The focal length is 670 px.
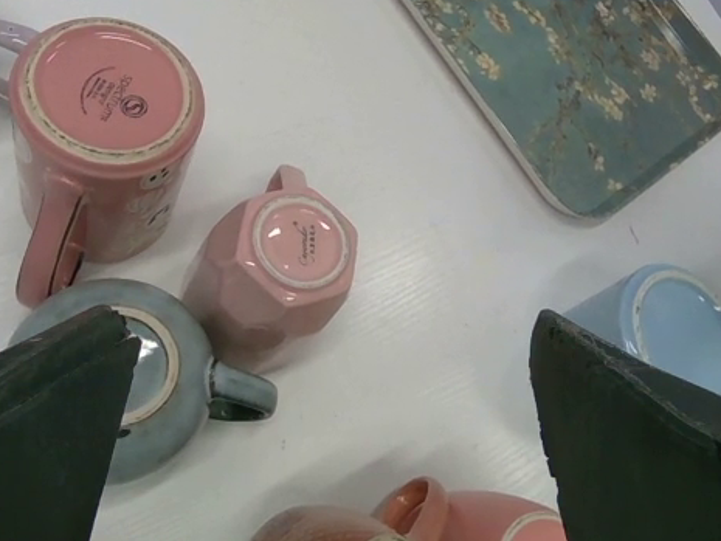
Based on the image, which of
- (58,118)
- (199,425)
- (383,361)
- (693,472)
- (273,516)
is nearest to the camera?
(693,472)

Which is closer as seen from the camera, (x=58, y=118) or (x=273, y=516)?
(x=58, y=118)

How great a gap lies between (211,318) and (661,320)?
0.906 feet

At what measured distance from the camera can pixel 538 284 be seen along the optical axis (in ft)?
1.659

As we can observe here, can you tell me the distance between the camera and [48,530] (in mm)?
110

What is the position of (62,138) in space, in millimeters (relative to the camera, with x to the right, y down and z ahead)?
(-128, -57, 284)

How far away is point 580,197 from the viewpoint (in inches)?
21.50

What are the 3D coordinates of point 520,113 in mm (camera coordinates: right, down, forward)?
(131, -129, 551)

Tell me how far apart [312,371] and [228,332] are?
0.091 meters

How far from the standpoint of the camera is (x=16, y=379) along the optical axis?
3.92 inches

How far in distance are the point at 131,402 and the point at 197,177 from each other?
18.3 centimetres

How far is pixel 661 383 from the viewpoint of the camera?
10.0cm

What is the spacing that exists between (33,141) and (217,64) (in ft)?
0.672

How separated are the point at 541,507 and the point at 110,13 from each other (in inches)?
15.82

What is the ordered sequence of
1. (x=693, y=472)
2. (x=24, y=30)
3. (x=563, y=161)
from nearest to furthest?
(x=693, y=472), (x=24, y=30), (x=563, y=161)

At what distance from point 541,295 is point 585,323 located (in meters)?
0.061

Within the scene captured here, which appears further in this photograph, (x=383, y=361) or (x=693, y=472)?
(x=383, y=361)

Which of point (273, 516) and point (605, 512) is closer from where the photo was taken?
point (605, 512)

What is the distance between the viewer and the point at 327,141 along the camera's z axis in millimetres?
476

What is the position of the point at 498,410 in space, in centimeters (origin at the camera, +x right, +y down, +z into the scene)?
(9.2, 9.3, 45.7)

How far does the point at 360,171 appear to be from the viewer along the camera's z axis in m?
0.478

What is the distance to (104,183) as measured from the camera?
0.295m

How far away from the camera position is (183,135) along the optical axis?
1.010ft
